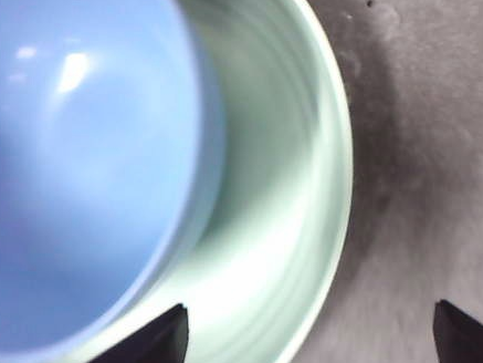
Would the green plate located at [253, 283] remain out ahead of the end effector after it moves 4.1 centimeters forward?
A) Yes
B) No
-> A)
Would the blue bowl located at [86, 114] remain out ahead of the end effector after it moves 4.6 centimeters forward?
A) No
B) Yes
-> B)
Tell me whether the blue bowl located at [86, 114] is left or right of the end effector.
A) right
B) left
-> B)
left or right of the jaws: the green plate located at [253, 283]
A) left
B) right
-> A)
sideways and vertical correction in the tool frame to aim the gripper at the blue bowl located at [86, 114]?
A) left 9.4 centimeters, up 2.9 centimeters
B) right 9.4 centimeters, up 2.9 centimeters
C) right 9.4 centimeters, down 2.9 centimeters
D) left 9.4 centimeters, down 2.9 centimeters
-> A)
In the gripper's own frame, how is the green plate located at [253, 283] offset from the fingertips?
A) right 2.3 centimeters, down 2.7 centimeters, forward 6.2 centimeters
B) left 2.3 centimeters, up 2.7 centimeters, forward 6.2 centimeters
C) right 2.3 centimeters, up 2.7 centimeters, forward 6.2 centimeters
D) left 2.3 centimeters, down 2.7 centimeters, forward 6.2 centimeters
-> D)
